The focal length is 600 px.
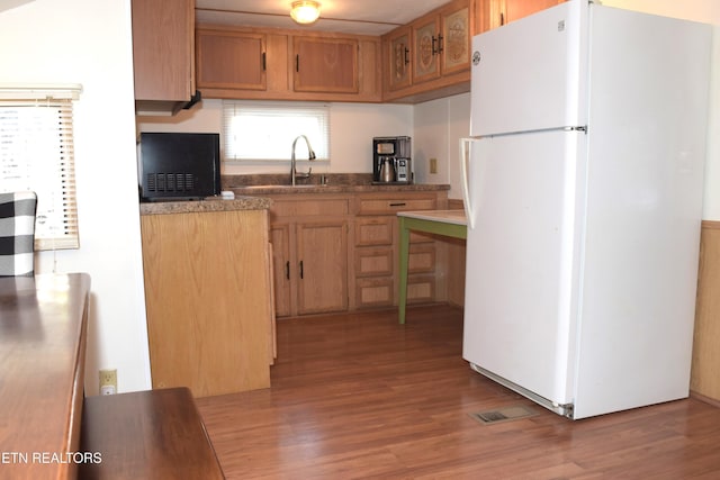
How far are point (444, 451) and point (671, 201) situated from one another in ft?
4.62

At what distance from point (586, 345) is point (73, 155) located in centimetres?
215

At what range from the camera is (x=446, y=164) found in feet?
15.0

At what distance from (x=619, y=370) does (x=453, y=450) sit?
0.82m

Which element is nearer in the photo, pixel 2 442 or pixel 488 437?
pixel 2 442

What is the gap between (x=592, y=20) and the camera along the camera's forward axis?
2.23 metres

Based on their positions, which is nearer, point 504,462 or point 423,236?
point 504,462

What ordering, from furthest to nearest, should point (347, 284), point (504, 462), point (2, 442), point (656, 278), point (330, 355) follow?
1. point (347, 284)
2. point (330, 355)
3. point (656, 278)
4. point (504, 462)
5. point (2, 442)

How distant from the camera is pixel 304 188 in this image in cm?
410

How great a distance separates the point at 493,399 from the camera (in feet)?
8.68

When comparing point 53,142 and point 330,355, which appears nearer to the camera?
point 53,142

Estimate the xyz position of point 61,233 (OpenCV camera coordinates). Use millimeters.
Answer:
(-1163, -26, 2320)

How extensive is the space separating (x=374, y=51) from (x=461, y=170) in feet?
7.00

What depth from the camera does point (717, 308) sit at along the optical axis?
101 inches

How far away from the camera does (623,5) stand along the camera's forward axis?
2.92 meters

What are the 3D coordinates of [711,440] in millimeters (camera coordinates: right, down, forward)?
(1308, 745, 2217)

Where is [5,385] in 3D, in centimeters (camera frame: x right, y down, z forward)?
(-37, 15, 63)

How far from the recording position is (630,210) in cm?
241

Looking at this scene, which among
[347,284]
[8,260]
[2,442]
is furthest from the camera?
[347,284]

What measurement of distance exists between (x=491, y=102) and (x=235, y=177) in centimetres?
245

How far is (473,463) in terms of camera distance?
205 cm

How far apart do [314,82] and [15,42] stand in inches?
98.7

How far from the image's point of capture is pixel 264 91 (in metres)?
4.36
